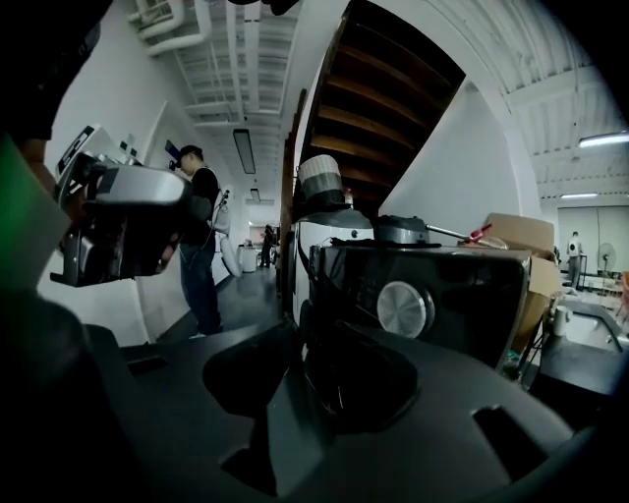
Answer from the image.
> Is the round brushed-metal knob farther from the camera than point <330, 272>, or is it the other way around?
It would be point <330, 272>.
